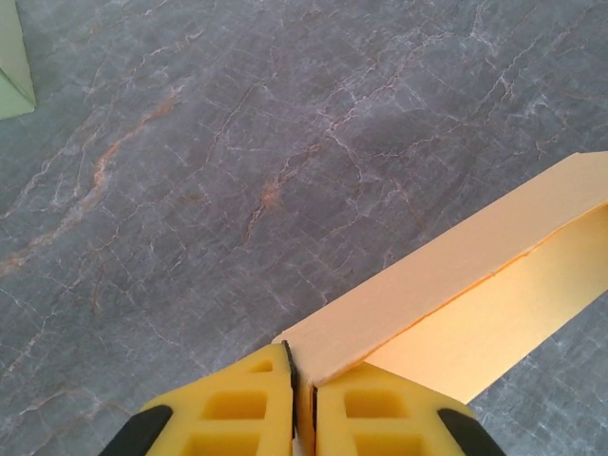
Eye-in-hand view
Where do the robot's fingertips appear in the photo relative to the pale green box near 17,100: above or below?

below

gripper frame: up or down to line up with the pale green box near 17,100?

up

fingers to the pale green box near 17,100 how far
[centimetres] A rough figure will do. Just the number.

27

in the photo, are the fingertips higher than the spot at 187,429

yes

